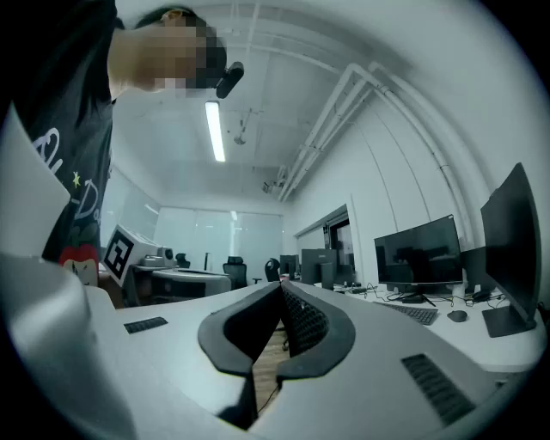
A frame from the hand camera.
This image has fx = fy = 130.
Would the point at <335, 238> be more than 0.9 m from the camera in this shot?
yes

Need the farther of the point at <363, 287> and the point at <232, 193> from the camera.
the point at <232, 193>

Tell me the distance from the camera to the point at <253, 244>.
3.31 m

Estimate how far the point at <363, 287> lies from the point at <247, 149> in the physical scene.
3.51 m

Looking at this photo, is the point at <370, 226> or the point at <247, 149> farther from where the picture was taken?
the point at <247, 149>

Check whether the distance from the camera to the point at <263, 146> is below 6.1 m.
yes

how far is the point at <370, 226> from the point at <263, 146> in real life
2.85 m

